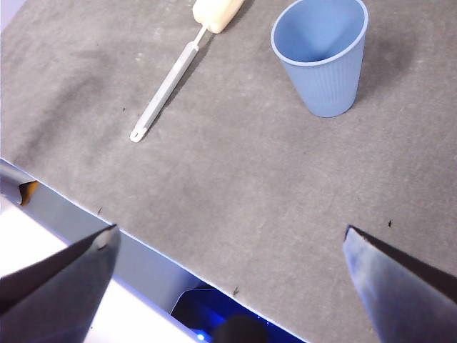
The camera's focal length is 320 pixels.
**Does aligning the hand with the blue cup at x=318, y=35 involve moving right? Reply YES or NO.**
YES

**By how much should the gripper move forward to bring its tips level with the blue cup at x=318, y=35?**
23.6 centimeters

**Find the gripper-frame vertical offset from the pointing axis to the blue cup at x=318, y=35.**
up: 8.2 centimeters

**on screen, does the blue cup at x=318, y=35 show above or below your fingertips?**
above

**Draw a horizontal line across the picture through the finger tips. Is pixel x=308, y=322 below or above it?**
below

